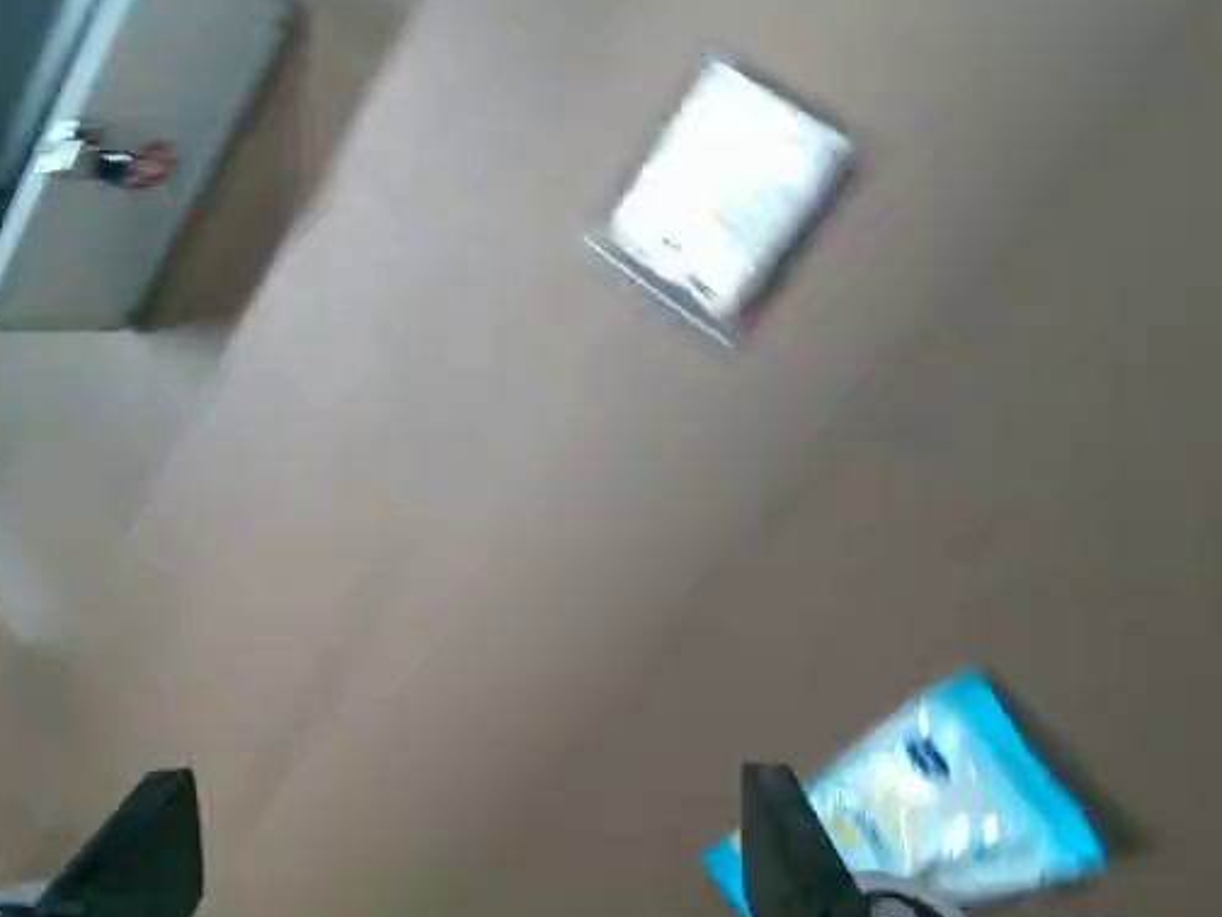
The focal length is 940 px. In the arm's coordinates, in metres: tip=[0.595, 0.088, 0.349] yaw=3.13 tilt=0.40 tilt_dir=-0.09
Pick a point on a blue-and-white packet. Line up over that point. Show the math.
Blue-and-white packet: pixel (917, 804)
Going straight down, the gripper lands at: (784, 497)
Offset right in the image: about 0.068 m
Offset up in the image: about -0.146 m
Image right, in the arm's axes = (cos(yaw), sin(yaw)) = (cos(3.13), sin(3.13)) = (-1.000, 0.012)
Image up, in the arm's axes = (-sin(yaw), cos(yaw)) = (-0.012, -1.000)
Move = offset right * image right + offset up * image up = 0.068 * (-1.000, 0.012) + (-0.146) * (-0.012, -1.000) = (-0.066, 0.147) m
Goal = tip + move = (0.595, 0.088) + (-0.066, 0.147) = (0.529, 0.235) m
Length of the move = sqrt((-0.066)^2 + 0.147^2) = 0.161 m
Lined up before the move (within 0.02 m)? 0.161 >= 0.02, so no
